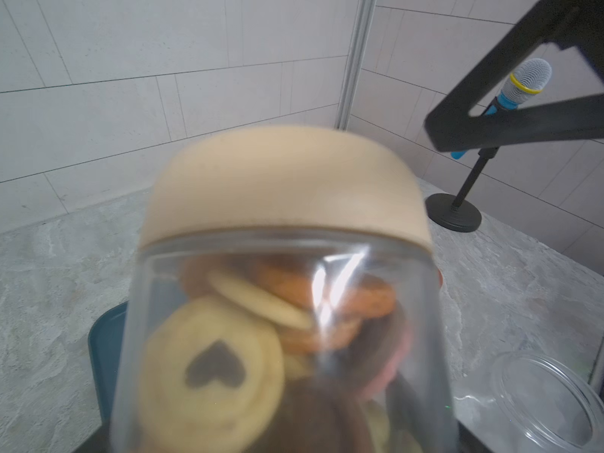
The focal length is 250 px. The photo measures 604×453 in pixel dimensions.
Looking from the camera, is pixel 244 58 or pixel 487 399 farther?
pixel 244 58

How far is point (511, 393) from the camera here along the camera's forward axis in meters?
0.327

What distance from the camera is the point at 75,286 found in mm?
340

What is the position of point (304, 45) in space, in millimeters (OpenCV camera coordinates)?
(2, -412, 639)

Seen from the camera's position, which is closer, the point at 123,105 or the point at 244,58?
the point at 123,105

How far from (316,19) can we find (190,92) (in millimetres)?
348

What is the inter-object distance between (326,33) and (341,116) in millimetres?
230

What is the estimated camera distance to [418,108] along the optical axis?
70.6 cm

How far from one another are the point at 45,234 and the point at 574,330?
860mm

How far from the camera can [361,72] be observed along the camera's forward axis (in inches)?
30.87

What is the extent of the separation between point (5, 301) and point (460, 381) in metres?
0.612

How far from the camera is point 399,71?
709 mm

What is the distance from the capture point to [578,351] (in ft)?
1.263

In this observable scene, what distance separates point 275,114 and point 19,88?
487 millimetres

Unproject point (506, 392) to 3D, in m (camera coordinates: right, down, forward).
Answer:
(0.254, 0.194, 0.328)

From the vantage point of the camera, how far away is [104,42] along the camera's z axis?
395mm

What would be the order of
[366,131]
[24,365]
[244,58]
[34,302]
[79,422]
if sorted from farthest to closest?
[366,131], [244,58], [34,302], [24,365], [79,422]

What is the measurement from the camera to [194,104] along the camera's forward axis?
53.4cm

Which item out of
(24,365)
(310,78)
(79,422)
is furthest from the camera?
(310,78)

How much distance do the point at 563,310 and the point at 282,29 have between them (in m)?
0.727

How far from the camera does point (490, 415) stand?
1.005ft

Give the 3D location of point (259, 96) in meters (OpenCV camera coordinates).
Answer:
(-0.107, -0.296, 0.626)

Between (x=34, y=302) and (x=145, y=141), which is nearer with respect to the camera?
(x=34, y=302)
